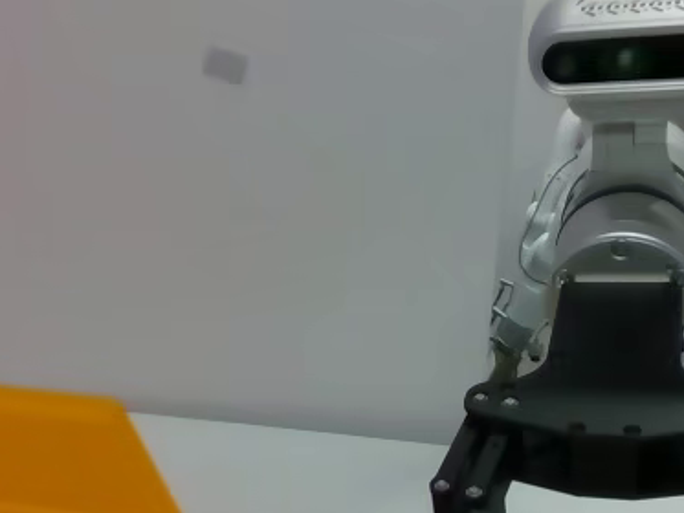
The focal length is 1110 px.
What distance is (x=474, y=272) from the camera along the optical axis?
31.84 inches

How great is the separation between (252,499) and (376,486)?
0.086 metres

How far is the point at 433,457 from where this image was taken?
2.605 feet

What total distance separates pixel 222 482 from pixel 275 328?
0.142 metres

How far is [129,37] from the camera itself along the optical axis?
79.8 centimetres

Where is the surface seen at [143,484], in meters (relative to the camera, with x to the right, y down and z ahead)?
(-0.096, 0.111, 0.538)

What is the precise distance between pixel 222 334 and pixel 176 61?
202 millimetres

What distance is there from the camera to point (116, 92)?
808 mm

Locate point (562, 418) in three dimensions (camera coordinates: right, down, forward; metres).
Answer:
(0.079, 0.058, 0.398)

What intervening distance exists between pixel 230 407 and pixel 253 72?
25.3cm

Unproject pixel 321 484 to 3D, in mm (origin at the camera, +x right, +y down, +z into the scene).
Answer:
(-13, 153, 740)

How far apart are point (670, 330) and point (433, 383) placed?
1.373 feet

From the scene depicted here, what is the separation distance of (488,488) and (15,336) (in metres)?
0.561

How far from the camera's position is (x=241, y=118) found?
802 mm

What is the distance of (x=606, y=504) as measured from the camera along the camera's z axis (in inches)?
28.83

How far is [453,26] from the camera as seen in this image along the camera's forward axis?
2.536 feet

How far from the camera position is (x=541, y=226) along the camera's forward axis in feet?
6.967

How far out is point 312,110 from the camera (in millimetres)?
796
